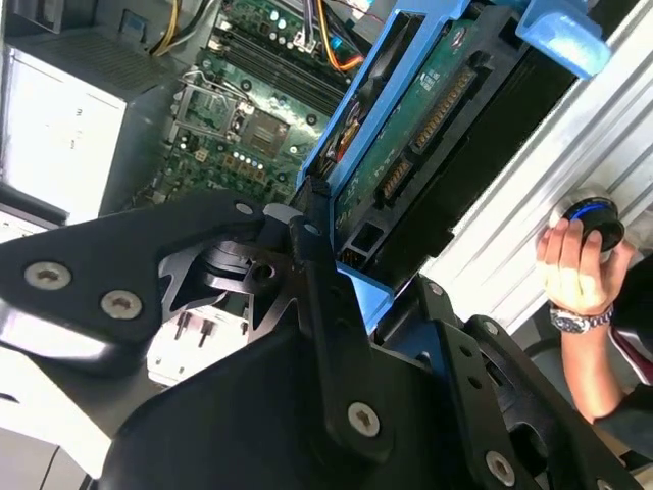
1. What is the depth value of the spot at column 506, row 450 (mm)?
72
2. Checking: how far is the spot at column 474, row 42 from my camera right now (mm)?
103
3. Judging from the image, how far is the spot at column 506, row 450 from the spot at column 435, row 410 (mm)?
14
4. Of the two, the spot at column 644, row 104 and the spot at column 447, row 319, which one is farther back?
spot at column 644, row 104
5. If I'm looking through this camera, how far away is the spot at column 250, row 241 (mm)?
111
